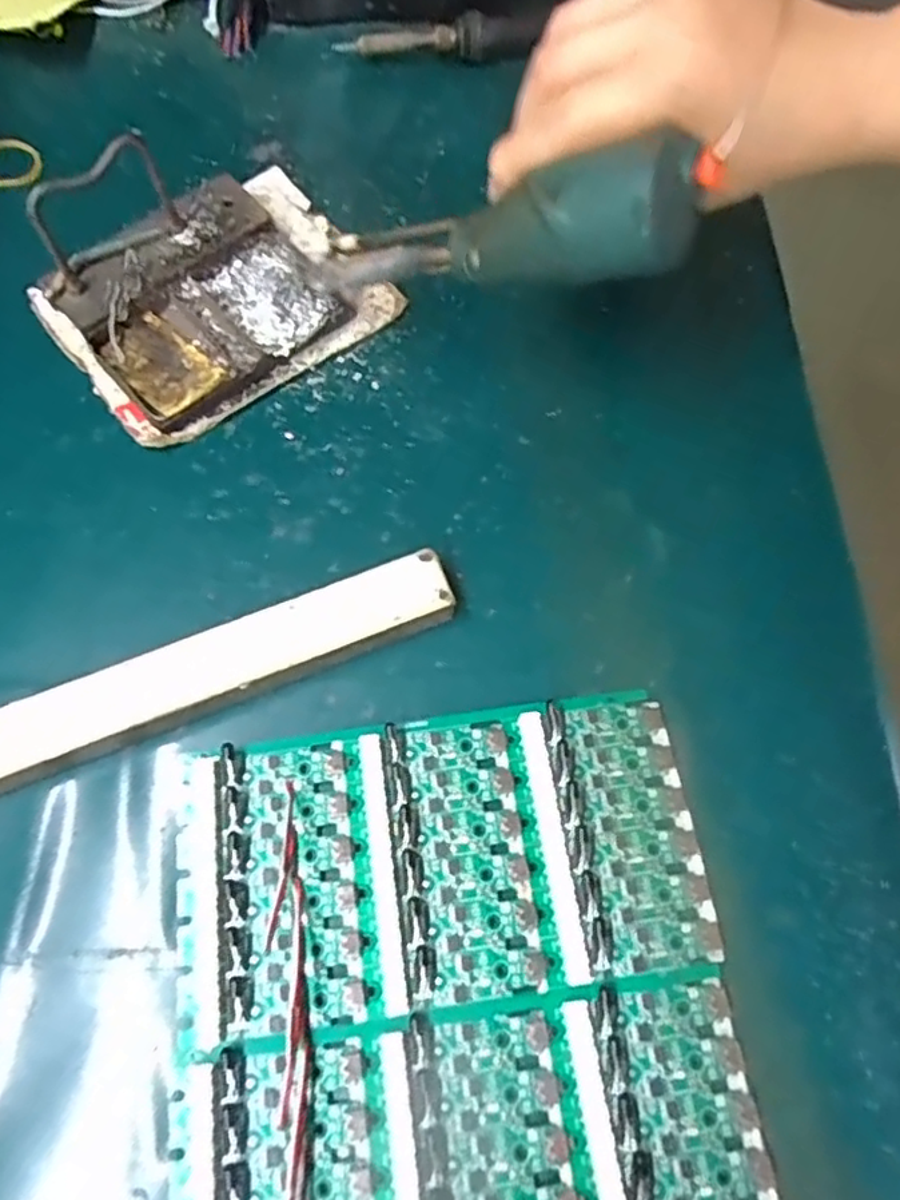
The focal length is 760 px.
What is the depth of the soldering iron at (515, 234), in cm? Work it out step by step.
Opposite edges: (333, 284), (724, 164)
Physical size across the line of sight ~ 16.5 cm
Size in the image = sqrt((724 - 333)**2 + (284 - 164)**2) = 409 px
Depth = focal length * physical size / size in the image = 760 * 16.5 / 409 = 30.7 cm
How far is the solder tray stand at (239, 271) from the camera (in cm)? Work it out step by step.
Opposite edges: (58, 348), (305, 195)
Physical size across the line of sight ~ 13.9 cm
Size in the image = sqrt((305 - 58)**2 + (348 - 195)**2) = 291 px
Depth = focal length * physical size / size in the image = 760 * 13.9 / 291 = 36.3 cm
